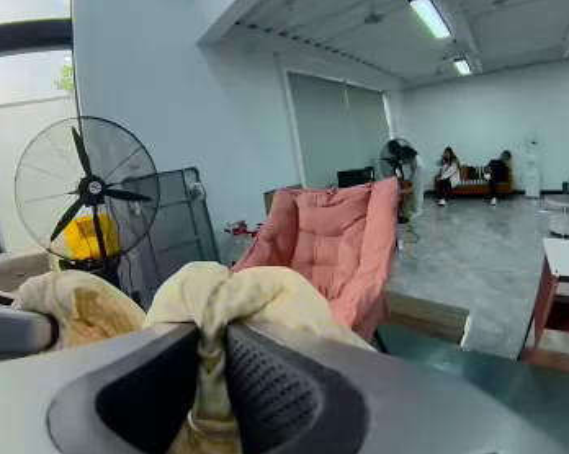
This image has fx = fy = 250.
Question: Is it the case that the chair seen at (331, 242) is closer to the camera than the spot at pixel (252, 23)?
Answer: Yes

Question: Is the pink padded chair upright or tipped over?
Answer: The pink padded chair is upright.

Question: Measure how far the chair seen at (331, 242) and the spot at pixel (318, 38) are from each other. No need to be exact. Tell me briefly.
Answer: About 3.2m.

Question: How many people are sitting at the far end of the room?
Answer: Two people are sitting at the far end of the room.

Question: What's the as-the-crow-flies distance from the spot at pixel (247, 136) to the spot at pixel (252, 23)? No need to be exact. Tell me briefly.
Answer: It comes to 1.4m.

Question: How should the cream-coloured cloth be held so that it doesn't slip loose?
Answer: Pinch a gathered fold of the cloth firmly between the gripper's jaws, since it is soft and bends easily.

